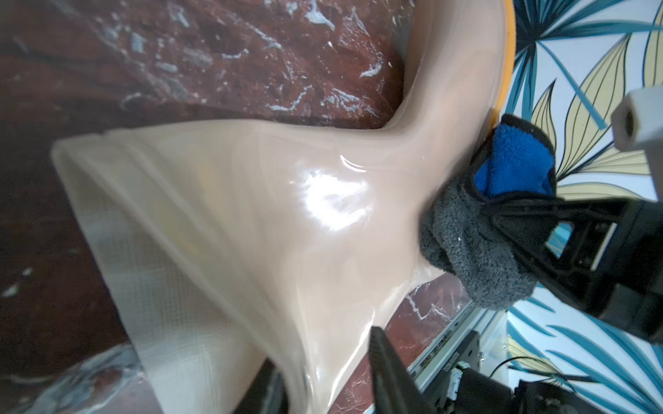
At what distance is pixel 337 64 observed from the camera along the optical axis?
0.175 meters

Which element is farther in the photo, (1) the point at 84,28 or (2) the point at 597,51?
(2) the point at 597,51

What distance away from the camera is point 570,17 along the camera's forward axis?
0.414 meters

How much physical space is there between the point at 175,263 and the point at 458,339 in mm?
401

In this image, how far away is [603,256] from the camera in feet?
0.431

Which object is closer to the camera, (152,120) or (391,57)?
(152,120)

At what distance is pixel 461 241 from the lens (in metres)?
0.177

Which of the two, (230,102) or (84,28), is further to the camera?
(230,102)

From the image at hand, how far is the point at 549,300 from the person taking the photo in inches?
19.03

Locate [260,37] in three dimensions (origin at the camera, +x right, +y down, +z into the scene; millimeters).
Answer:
(-41, -92, 135)

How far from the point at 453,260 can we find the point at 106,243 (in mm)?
205

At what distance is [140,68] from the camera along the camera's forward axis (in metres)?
0.100

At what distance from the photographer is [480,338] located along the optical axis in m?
0.410

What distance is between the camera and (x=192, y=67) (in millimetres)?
113

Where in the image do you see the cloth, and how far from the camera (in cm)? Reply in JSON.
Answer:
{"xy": [473, 243], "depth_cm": 17.5}

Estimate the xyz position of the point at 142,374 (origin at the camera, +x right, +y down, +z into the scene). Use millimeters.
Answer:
(-84, 71, 104)

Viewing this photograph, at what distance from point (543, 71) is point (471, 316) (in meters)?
0.458

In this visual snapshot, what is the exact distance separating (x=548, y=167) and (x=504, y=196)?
0.036 m
